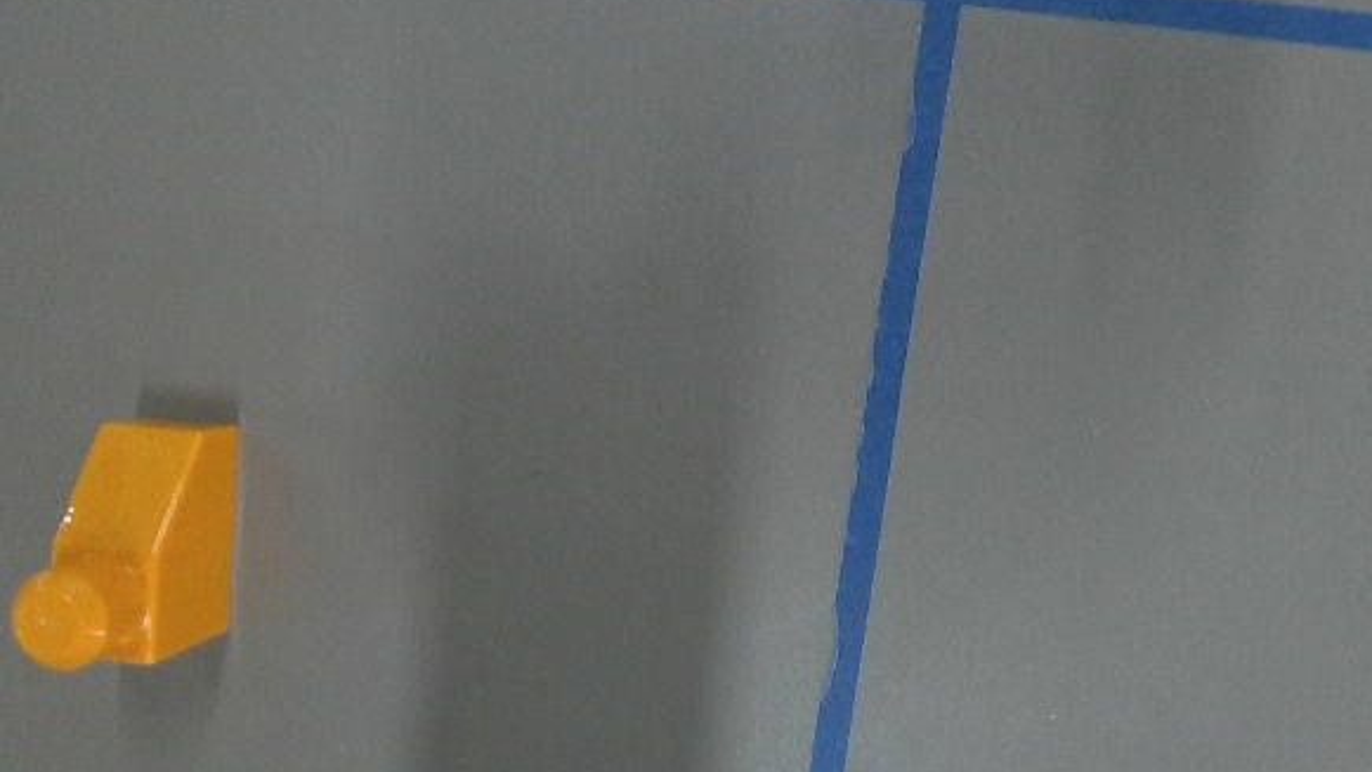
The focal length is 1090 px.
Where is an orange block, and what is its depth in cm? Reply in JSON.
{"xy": [133, 589], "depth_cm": 29.5}
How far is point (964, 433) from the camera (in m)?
0.315
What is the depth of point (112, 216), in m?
0.330
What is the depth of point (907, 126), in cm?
31.1
